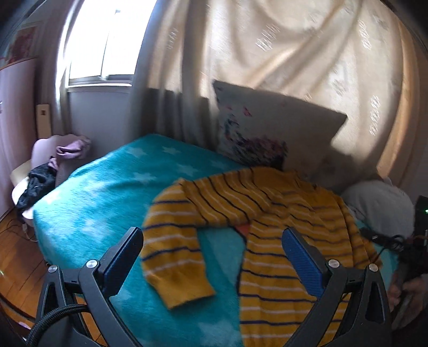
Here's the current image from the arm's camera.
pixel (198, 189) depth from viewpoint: 34cm
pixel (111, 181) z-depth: 31cm
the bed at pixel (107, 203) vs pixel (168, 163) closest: The bed at pixel (107, 203)
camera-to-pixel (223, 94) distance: 39cm
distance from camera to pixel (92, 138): 79cm
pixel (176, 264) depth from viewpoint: 19cm
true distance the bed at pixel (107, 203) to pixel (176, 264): 19cm
